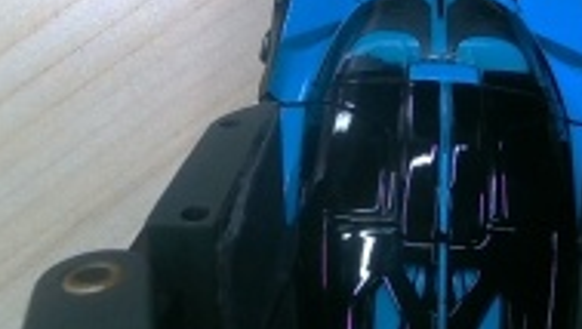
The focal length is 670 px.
The scene depth at the point at (x=438, y=26) is 0.11 m.
Between the blue toy car at (x=438, y=195) and the point at (x=226, y=44), the lens is nearest to the blue toy car at (x=438, y=195).
The photo places the point at (x=109, y=158) at a depth of 0.14 m.
Going straight from the blue toy car at (x=438, y=195) to the point at (x=109, y=158) covers 0.08 m.
From where the picture was taken, the point at (x=349, y=53) is about 0.11 m away.
